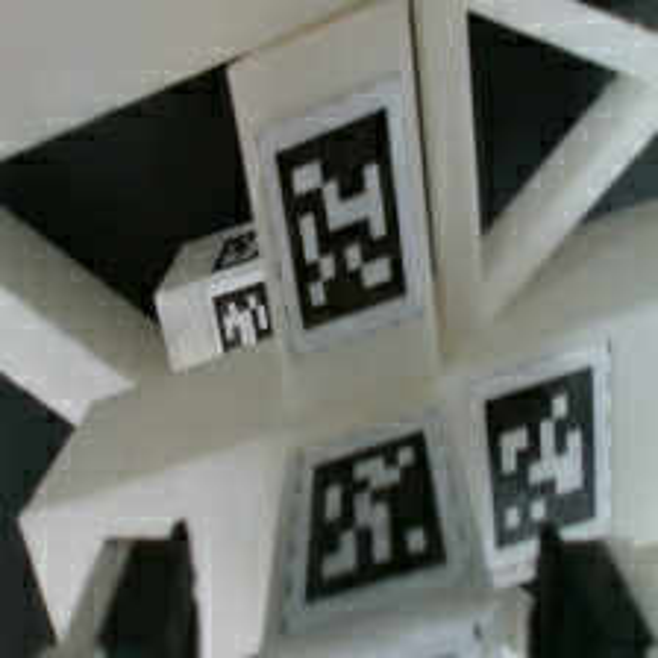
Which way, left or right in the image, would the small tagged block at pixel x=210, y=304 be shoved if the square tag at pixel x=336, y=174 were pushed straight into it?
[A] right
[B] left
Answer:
B
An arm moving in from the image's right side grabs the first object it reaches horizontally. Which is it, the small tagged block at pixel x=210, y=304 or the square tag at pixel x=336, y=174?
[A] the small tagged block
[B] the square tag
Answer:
B
